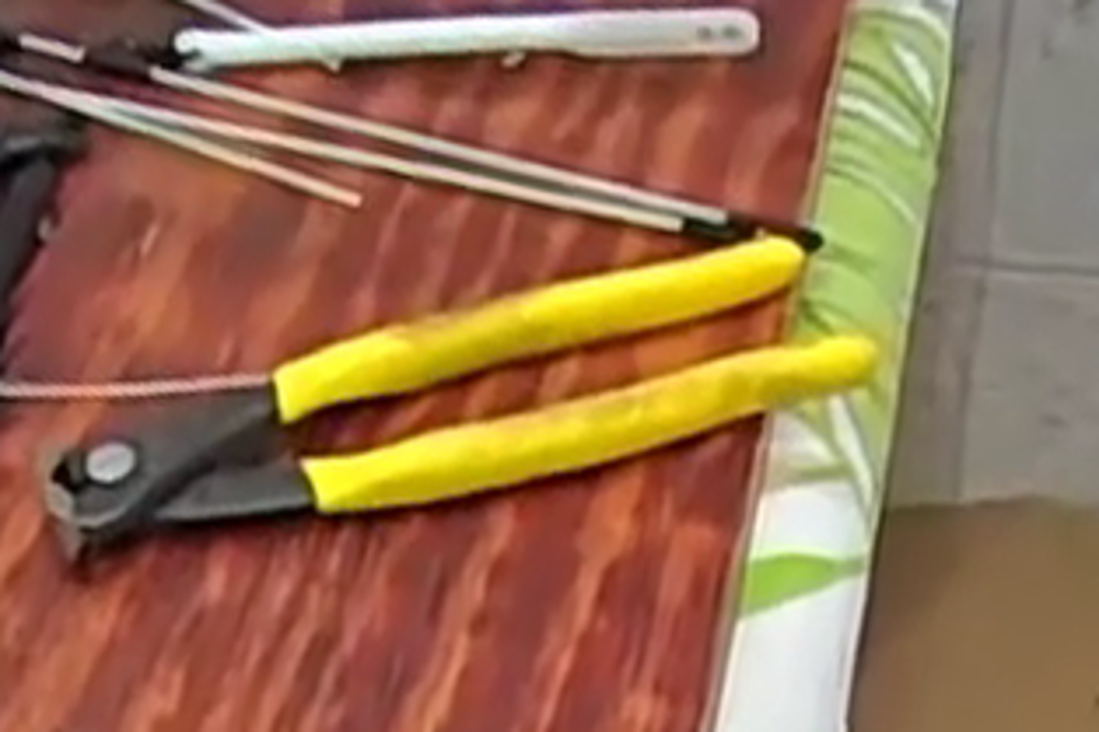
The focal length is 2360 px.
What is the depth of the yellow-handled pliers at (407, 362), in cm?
47.2
